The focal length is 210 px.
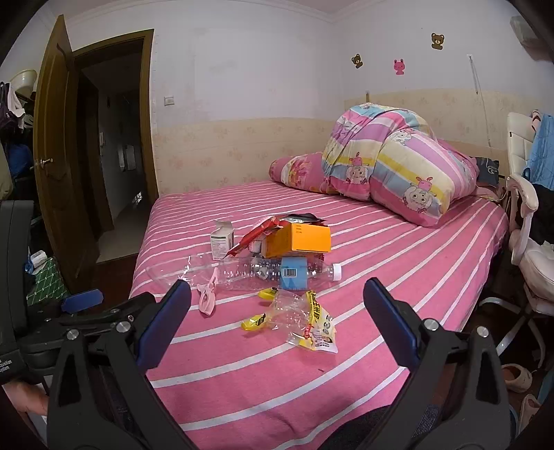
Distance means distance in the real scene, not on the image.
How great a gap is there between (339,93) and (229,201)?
6.579 ft

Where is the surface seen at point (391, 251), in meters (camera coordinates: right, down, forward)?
(0.280, 0.071, 0.467)

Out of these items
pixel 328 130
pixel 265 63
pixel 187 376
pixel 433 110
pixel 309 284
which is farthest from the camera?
pixel 328 130

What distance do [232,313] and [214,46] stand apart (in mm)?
2092

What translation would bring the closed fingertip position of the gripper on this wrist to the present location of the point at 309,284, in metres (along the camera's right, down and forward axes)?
(0.053, 0.069, 0.221)

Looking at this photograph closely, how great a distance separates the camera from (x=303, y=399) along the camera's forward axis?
18.6 cm

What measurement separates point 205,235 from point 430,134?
1.051m

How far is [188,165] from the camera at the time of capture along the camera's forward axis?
5.390 ft

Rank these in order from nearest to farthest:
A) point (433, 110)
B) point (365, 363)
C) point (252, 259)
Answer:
point (365, 363) → point (252, 259) → point (433, 110)

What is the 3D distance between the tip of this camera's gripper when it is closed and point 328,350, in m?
0.166

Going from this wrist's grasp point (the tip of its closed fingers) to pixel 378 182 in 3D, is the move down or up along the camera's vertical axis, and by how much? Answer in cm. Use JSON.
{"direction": "up", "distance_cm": 18.7}

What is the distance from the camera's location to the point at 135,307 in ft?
0.402

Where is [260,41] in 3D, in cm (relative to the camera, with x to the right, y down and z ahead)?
(-17.0, -178.2, 153.2)

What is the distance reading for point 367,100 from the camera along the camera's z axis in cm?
188.5

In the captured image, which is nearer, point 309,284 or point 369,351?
point 369,351

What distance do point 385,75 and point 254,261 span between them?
224.3 cm

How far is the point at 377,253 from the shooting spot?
467 mm

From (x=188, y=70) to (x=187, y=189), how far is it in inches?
42.01

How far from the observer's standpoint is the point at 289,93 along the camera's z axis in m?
1.857

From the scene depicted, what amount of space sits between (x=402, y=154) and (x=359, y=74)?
6.312ft

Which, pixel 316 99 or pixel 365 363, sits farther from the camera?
pixel 316 99

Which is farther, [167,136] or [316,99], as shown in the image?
[316,99]

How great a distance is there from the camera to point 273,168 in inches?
58.07

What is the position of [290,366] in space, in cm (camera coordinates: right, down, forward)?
(1.7, 18.4, 22.7)

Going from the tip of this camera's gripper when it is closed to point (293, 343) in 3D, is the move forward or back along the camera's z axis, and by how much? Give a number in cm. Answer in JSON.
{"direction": "forward", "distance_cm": 12.6}

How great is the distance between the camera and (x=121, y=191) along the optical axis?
295.5 cm

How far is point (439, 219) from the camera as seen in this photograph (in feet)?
2.034
